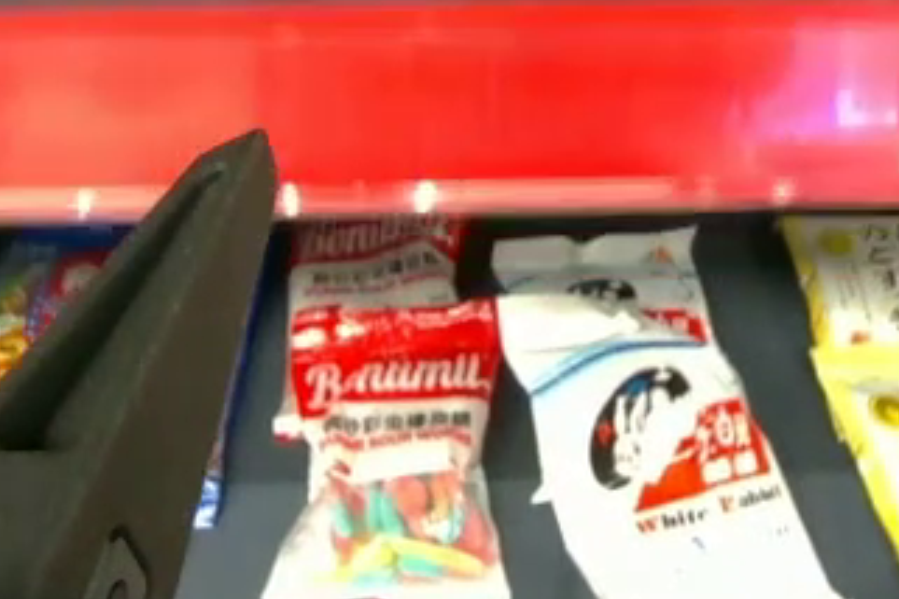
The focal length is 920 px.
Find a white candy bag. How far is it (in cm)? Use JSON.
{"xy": [676, 510], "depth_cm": 47.8}
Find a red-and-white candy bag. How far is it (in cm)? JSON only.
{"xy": [387, 541], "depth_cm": 48.9}
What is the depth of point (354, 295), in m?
0.59
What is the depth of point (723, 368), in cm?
51.7
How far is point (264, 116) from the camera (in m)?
0.17
